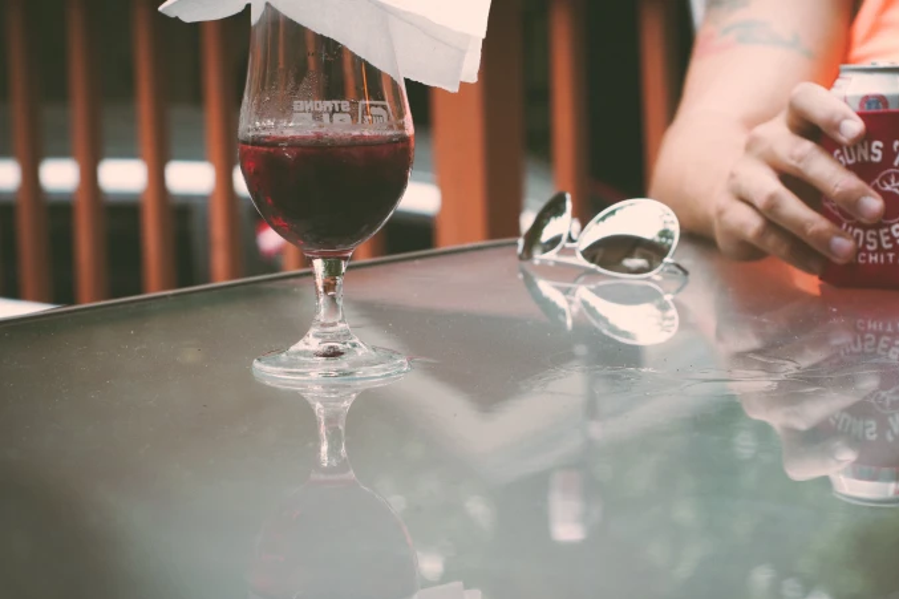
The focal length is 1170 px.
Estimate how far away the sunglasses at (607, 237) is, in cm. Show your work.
Endpoints: (518, 239), (675, 250)
Physical size ~ 16.9 cm
Apparent size = sqrt((675 - 518)**2 + (250 - 239)**2) = 157 px
Distance = focal length * physical size / apparent size = 1170 * 16.9 / 157 = 125.9 cm
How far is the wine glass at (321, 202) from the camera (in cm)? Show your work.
Endpoints: (324, 35), (324, 381)
Physical size ~ 24.7 cm
Apparent size = 381 - 35 = 346 px
Distance = focal length * physical size / apparent size = 1170 * 24.7 / 346 = 83.5 cm
